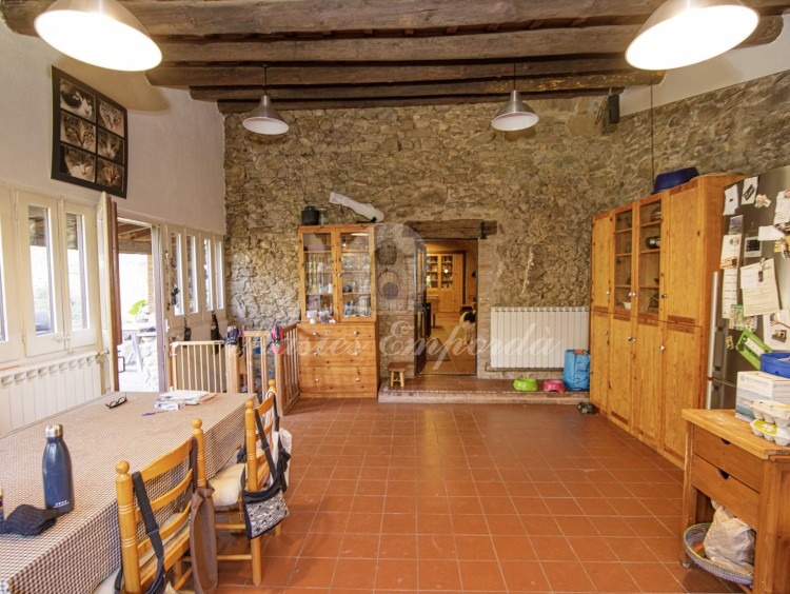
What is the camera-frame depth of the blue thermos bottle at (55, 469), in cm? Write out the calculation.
Opposite edges: (52, 424), (60, 515)
Real span across the view ≈ 30.5 cm
Span in the image = sqrt((60 - 52)^2 + (515 - 424)^2) = 91 px
Focal length ≈ 370 px
Distance from the camera = focal length * real span / span in the image = 370 * 30.5 / 91 = 124.0 cm
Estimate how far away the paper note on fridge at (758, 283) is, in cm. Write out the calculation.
Opposite edges: (755, 262), (763, 315)
Real span across the view ≈ 34.6 cm
Span in the image = sqrt((763 - 755)^2 + (315 - 262)^2) = 54 px
Distance from the camera = focal length * real span / span in the image = 370 * 34.6 / 54 = 237.1 cm
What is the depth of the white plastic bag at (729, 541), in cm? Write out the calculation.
Opposite edges: (711, 501), (751, 573)
Real span across the view ≈ 39.1 cm
Span in the image = sqrt((751 - 711)^2 + (573 - 501)^2) = 82 px
Distance from the camera = focal length * real span / span in the image = 370 * 39.1 / 82 = 176.4 cm
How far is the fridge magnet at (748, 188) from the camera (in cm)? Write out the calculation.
Opposite edges: (751, 177), (747, 204)
Real span across the view ≈ 19.0 cm
Span in the image = sqrt((751 - 747)^2 + (204 - 177)^2) = 27 px
Distance from the camera = focal length * real span / span in the image = 370 * 19.0 / 27 = 260.4 cm
